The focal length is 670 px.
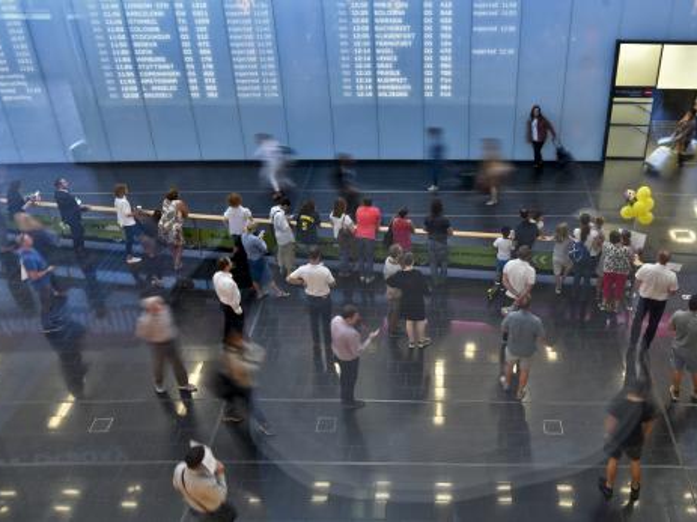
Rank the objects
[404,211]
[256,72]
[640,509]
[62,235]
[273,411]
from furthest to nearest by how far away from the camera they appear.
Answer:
[256,72] > [62,235] > [404,211] > [273,411] > [640,509]

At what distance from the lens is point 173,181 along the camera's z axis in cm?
1486

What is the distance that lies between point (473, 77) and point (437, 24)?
4.26 ft

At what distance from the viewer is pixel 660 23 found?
12731 millimetres

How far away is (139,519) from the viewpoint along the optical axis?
6485 millimetres

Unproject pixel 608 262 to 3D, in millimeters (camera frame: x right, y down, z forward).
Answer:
(3392, 20, 8674)

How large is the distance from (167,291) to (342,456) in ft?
14.7

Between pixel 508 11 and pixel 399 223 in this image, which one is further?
pixel 508 11

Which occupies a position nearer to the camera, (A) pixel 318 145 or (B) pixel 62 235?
(B) pixel 62 235

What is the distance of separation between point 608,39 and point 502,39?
6.77 feet

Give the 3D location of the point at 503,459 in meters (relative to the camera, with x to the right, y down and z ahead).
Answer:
(1.61, 2.06, 6.94)

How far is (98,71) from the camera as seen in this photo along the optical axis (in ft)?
48.6

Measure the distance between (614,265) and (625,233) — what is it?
0.45 m

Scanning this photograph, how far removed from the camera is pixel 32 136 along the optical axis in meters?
15.9

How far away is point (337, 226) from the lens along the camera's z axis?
32.6 feet

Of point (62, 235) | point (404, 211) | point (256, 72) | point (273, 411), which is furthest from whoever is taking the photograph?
point (256, 72)

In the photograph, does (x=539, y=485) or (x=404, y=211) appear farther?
(x=404, y=211)

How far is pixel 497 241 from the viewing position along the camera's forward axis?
930 centimetres

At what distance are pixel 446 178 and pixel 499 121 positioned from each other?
1715mm

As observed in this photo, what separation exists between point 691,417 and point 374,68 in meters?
9.40

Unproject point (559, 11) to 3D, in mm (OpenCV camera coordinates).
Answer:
(4099, -4860, 12983)

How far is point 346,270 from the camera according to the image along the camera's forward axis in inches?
410

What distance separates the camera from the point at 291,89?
47.6 ft
